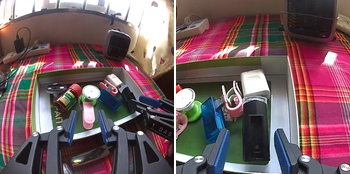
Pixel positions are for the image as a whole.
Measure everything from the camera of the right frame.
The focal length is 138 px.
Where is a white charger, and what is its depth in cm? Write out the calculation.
Position in the image: (255, 83)
Endpoints: (242, 87), (267, 83)
Span in pixels = √((267 - 242)² + (87 - 83)²) = 25 px
Actual span ≈ 3.2 cm
Distance from the camera = focal length · actual span / span in pixels = 138 · 3.2 / 25 = 17.7 cm
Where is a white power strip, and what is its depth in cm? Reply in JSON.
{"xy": [177, 34], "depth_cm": 36.1}
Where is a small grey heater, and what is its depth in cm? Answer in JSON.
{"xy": [310, 12], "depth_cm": 21.2}
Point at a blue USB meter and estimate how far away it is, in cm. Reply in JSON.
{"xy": [212, 117], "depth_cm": 15.1}
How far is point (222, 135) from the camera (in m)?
0.106
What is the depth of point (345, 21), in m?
0.297
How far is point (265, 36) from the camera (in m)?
0.298
